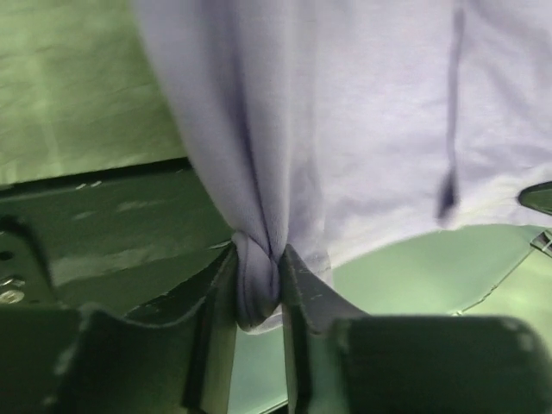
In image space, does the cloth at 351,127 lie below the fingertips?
No
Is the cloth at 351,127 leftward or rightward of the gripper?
Right
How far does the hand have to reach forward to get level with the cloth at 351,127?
~7.5 centimetres
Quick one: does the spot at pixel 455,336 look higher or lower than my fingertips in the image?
Lower
